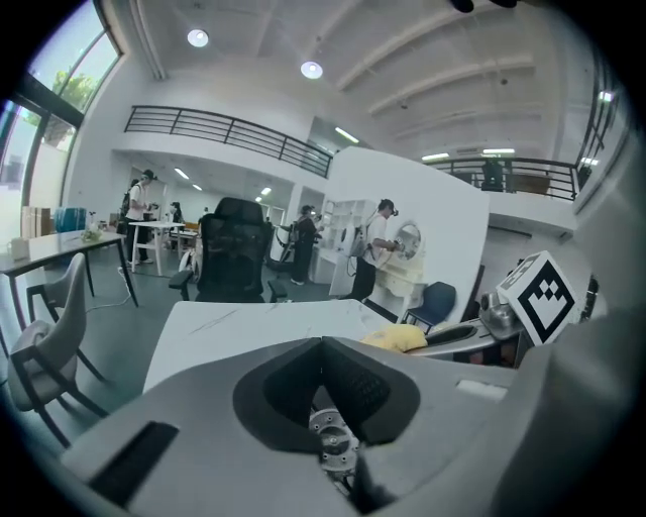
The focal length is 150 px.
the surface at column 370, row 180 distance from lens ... 2.83 metres
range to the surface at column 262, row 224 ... 1.11 metres
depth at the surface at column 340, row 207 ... 3.28 metres
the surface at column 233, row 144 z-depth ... 2.94 metres
